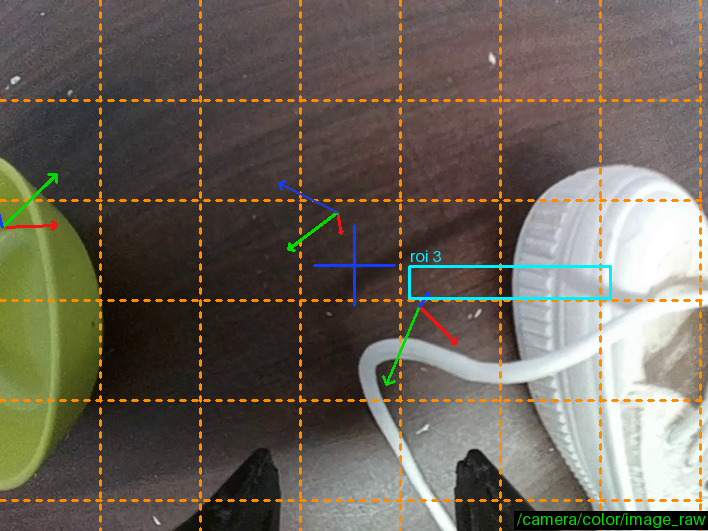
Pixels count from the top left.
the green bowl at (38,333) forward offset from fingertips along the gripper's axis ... 0.027 meters
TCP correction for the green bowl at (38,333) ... left by 0.133 meters, up by 0.020 meters
